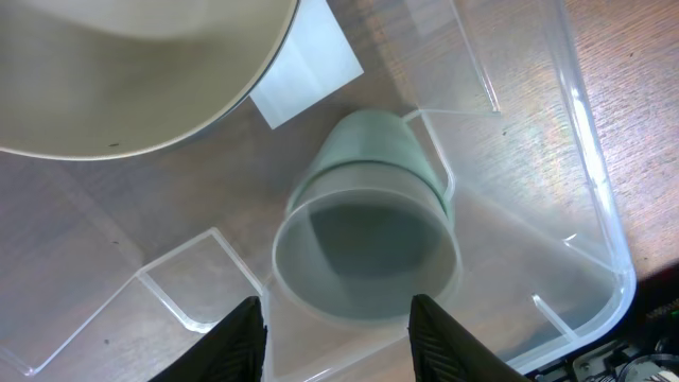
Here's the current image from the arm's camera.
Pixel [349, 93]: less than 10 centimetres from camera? No.
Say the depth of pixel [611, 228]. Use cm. 29.9
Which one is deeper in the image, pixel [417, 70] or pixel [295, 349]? pixel [295, 349]
